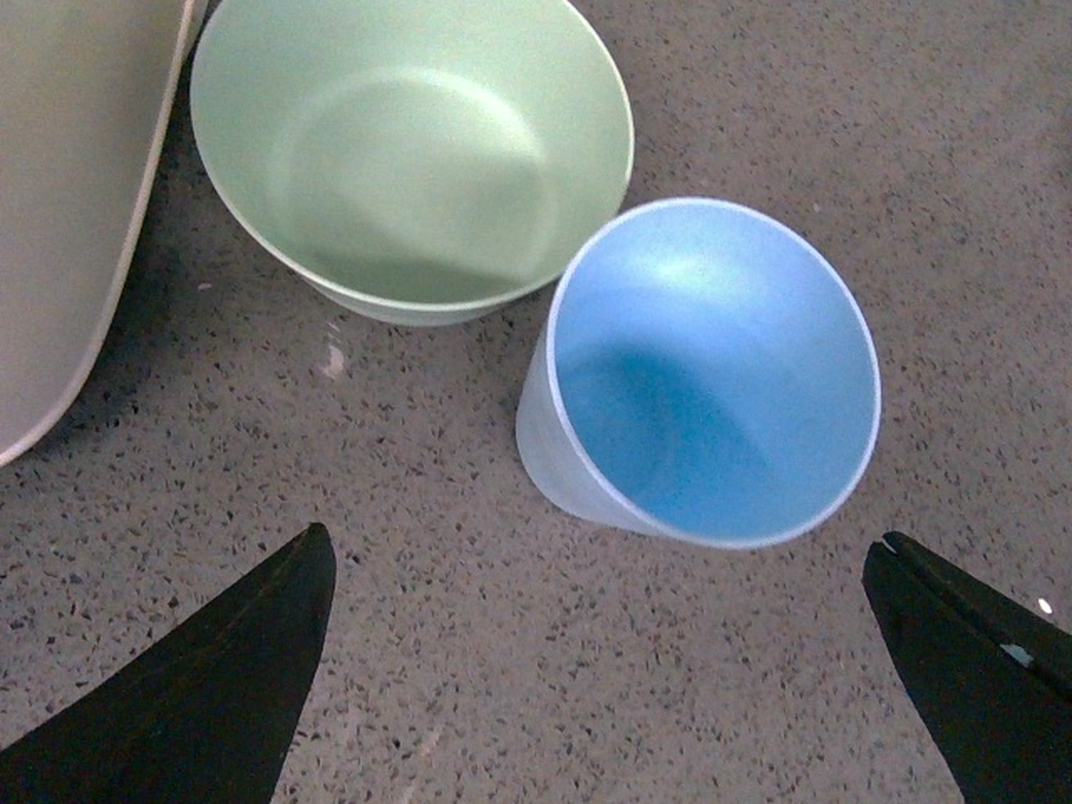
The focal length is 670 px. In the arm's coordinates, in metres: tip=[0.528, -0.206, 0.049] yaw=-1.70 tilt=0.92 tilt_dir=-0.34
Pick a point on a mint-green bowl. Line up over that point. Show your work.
Mint-green bowl: pixel (426, 154)
Spot straight below the gripper: (459, 605)
Gap right in the image: about -0.024 m
Gap up in the image: about 0.143 m
Image right, in the arm's axes = (cos(yaw), sin(yaw)) = (cos(-1.70), sin(-1.70)) = (-0.129, -0.992)
Image up, in the arm's axes = (-sin(yaw), cos(yaw)) = (0.992, -0.129)
Move = gap right * image right + gap up * image up = -0.024 * (-0.129, -0.992) + 0.143 * (0.992, -0.129) = (0.145, 0.005) m
Goal = tip + move = (0.528, -0.206) + (0.145, 0.005) = (0.673, -0.201) m
Length of the move = sqrt(0.145^2 + 0.005^2) = 0.145 m
Already lined up (within 0.02 m)? 0.145 >= 0.02, so no
